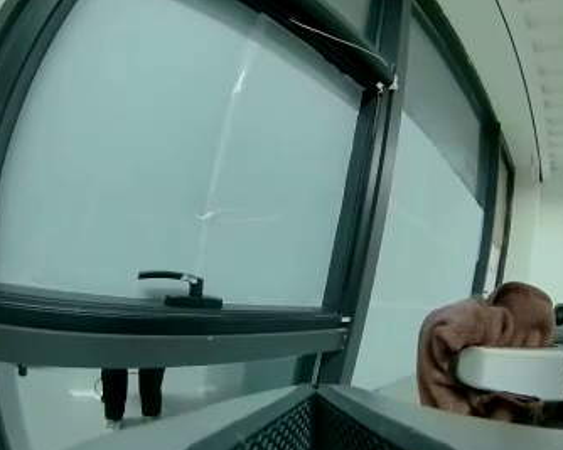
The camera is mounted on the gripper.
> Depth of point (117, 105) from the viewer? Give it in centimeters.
44.2
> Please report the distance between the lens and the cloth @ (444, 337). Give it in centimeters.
12.8
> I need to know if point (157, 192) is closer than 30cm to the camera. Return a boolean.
False
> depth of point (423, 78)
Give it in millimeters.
1134
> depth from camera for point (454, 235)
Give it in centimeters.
139.6
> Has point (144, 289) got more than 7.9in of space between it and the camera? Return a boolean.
True
